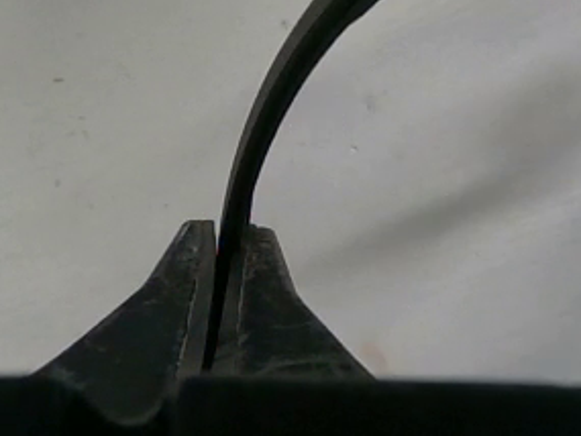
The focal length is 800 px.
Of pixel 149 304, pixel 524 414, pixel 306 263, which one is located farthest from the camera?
pixel 306 263

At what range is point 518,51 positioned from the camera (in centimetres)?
30.0

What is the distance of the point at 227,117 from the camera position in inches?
12.51

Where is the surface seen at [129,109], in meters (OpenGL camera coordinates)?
(-0.065, 0.044, -0.321)

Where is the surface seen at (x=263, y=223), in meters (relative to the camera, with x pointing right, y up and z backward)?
(-0.011, -0.002, -0.328)

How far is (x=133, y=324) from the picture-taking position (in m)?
0.096

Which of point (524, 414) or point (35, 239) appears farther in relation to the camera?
point (35, 239)

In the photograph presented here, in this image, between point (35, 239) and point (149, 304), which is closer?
point (149, 304)

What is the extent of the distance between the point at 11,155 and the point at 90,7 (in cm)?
7.2

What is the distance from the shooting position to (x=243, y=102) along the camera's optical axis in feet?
1.035

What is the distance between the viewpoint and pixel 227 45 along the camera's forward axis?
31.0cm

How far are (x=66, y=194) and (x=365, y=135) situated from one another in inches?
5.00

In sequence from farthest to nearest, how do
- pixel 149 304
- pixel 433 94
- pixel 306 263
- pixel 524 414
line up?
pixel 306 263 > pixel 433 94 > pixel 149 304 > pixel 524 414

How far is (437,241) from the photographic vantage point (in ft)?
1.061

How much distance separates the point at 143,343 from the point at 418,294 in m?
0.250

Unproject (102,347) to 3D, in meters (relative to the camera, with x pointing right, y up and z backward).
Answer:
(-0.021, -0.014, -0.089)

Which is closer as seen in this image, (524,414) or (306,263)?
(524,414)

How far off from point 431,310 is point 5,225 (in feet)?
0.599

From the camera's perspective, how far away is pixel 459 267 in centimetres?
32.5

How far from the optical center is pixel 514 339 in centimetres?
33.1

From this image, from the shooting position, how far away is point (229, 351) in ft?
0.291

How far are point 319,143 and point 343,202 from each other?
0.085 ft
